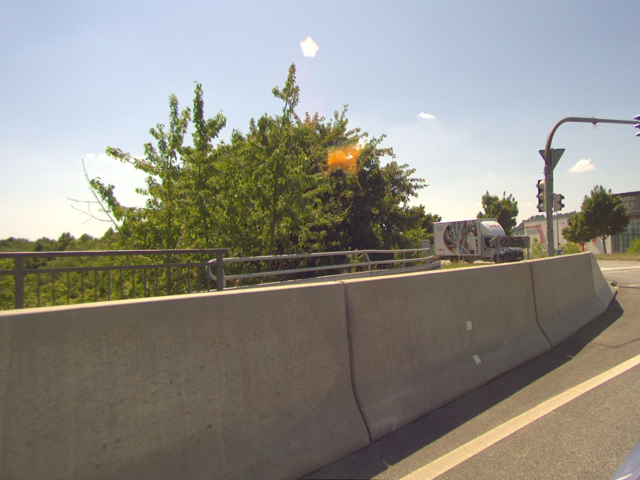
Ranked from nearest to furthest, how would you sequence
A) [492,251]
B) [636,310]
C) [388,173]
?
[636,310], [388,173], [492,251]

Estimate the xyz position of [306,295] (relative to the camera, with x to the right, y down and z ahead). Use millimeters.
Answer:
(-238, 960, 7206)

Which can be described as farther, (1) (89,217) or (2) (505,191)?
(2) (505,191)

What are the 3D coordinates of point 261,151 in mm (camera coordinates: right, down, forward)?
(-1227, -1801, 8411)

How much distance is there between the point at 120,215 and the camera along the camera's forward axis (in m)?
7.76

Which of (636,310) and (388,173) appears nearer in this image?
(636,310)

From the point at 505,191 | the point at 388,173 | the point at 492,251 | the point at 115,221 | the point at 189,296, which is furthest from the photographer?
the point at 505,191

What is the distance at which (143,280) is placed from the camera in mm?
6966

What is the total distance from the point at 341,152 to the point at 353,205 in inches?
92.9

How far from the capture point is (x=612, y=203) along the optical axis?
145 feet

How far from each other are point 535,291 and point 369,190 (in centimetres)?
955

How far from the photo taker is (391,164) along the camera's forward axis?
14.4 m

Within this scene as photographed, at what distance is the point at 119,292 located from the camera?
706cm

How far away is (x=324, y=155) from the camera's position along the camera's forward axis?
536 inches

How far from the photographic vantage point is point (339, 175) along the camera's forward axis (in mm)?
14336

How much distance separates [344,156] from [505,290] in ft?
33.4

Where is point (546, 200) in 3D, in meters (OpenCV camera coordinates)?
(8.05, -1.36, 13.71)

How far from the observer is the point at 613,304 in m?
8.14

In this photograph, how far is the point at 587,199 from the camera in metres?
46.8

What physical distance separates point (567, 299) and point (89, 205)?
806 cm

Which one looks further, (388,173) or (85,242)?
(388,173)

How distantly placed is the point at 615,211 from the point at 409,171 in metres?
42.3

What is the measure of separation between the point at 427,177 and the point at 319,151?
390 cm
